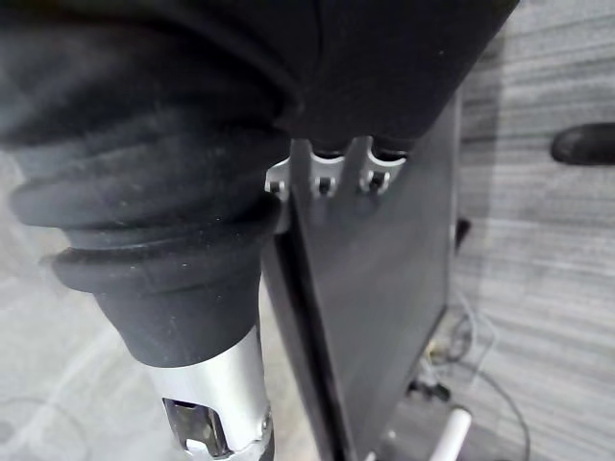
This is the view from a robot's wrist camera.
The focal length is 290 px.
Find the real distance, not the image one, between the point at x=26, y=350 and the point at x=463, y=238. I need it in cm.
The distance is about 68.7 centimetres.

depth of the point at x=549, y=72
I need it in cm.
About 43.3 centimetres.

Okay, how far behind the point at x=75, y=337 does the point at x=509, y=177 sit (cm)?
My estimate is 36.5 centimetres.

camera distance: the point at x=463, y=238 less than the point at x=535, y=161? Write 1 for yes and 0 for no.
0

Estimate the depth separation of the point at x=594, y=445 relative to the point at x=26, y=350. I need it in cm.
Around 54.8 centimetres deeper.

